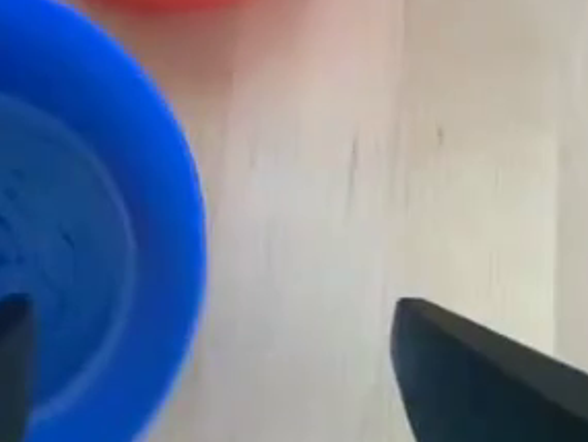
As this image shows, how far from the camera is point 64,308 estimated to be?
0.466 ft

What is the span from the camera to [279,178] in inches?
6.07

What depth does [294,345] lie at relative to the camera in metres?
0.152

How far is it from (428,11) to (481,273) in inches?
2.34

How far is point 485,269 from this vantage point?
0.532 feet

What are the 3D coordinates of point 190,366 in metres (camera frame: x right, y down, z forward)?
(-0.023, 0.032, 0.148)

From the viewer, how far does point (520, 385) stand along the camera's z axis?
0.085 metres

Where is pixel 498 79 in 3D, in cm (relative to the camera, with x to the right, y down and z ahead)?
(4.4, -3.1, 16.6)

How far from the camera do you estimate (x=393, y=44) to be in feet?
0.529

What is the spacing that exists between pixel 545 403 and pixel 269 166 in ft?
0.282

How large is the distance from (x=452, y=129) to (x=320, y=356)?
58 millimetres

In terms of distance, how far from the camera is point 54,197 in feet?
0.469

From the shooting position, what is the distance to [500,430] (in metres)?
0.088

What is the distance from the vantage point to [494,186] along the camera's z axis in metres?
0.164

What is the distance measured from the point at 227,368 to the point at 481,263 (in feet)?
0.197

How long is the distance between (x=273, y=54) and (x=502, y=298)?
7.3cm

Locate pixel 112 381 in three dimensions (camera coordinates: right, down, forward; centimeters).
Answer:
(-3.8, 3.4, 13.9)

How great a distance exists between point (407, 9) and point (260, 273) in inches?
2.67
